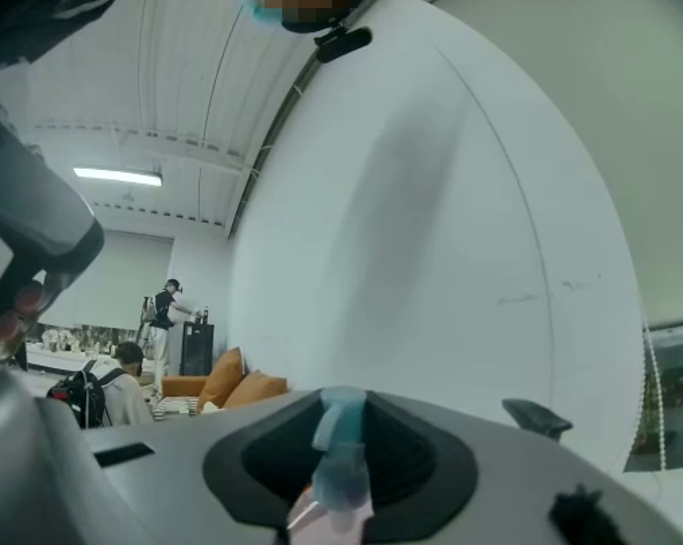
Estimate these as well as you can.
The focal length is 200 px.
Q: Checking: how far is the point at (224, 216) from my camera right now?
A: 321.3 cm
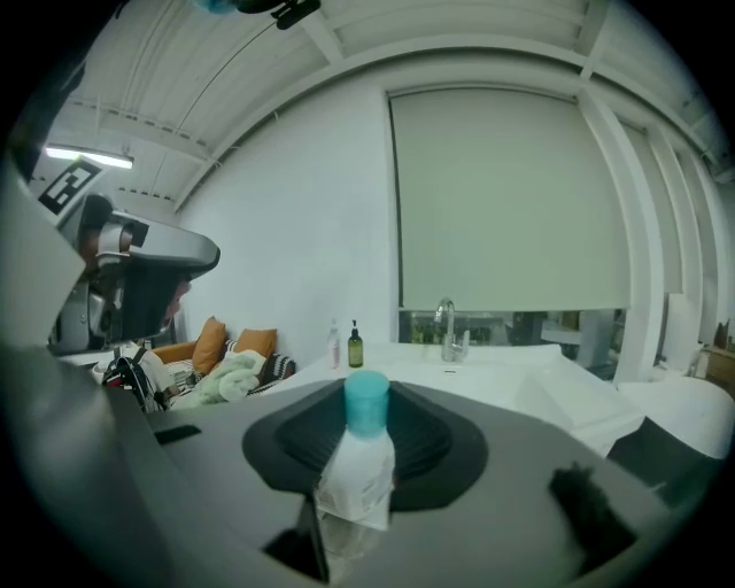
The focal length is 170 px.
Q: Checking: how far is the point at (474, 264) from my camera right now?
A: 78.3 cm
